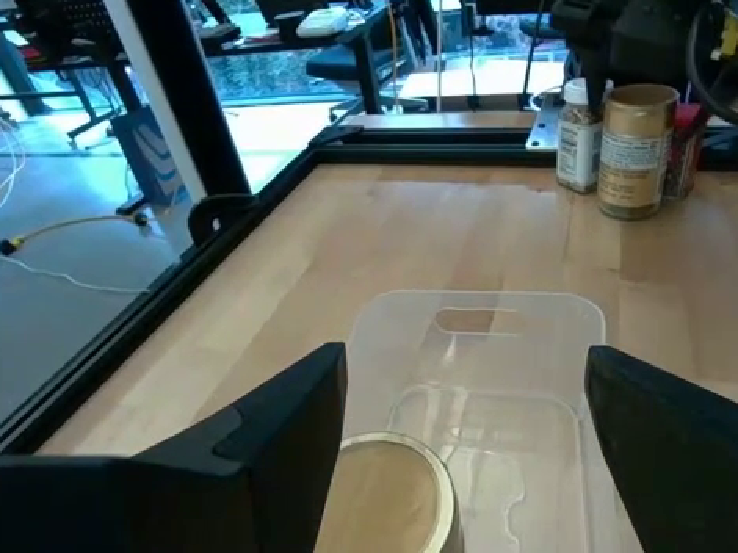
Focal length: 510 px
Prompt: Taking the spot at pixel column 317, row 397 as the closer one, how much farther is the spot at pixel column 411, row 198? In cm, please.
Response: About 49.1 cm.

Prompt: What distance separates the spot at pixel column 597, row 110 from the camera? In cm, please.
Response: About 45.8 cm.

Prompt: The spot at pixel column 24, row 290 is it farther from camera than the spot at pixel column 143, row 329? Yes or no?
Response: Yes.

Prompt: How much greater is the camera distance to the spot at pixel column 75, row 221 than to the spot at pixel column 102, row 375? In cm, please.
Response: About 258.1 cm.

